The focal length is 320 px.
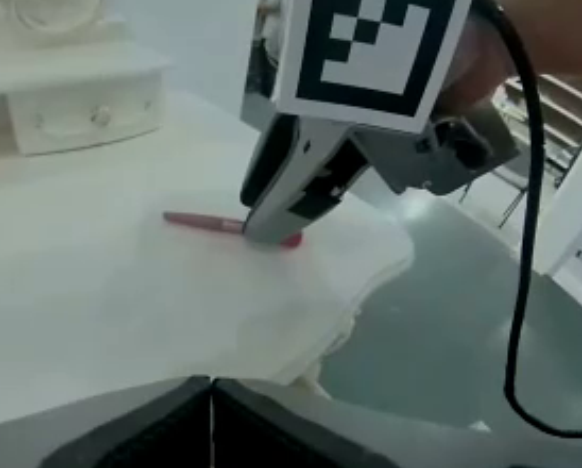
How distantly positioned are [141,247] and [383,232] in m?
0.233

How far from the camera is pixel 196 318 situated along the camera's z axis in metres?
0.200

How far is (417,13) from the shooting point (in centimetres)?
10.5

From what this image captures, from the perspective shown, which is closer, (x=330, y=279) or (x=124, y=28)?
(x=330, y=279)

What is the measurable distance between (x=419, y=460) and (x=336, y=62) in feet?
0.417

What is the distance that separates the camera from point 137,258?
8.56 inches

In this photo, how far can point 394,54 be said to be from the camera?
0.116 metres

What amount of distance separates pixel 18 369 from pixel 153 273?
0.362 feet

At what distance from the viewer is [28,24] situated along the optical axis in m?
0.231

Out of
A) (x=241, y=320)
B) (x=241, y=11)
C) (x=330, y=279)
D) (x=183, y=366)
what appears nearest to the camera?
(x=183, y=366)

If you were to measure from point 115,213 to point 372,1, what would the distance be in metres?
0.239

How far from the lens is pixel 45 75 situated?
21.2 centimetres

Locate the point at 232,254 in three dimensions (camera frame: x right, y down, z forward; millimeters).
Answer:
(-46, 16, 250)

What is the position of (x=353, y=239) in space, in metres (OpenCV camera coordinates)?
(0.060, 0.005, 0.310)

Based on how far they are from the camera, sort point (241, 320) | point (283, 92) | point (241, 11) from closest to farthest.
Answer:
1. point (283, 92)
2. point (241, 320)
3. point (241, 11)

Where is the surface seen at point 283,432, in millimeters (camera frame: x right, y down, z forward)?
(0, 49, 73)

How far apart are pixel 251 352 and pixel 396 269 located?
0.161 metres

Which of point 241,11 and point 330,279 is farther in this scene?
point 241,11

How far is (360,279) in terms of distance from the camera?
27.2 cm

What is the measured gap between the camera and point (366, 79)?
12.4 centimetres

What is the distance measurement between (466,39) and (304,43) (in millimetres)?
80

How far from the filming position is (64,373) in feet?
0.467
